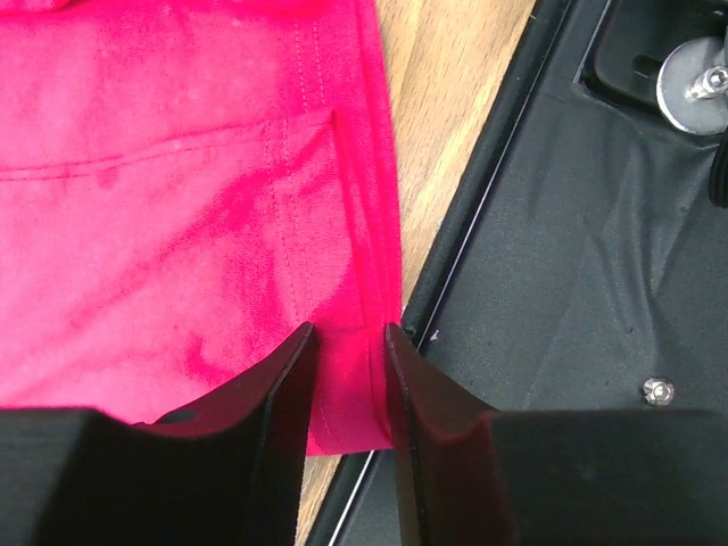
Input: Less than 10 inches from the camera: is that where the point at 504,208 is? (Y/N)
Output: Y.
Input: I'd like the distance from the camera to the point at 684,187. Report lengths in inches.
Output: Approx. 5.7 inches.
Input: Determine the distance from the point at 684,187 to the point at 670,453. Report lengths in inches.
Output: Approx. 5.8 inches.
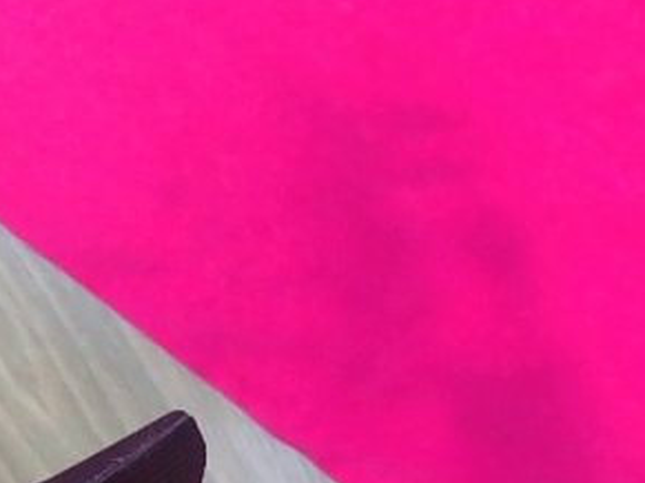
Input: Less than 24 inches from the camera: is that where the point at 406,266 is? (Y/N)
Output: Y.
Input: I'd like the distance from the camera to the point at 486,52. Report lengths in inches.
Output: Approx. 9.6 inches.
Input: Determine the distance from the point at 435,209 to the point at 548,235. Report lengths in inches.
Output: Approx. 1.3 inches.
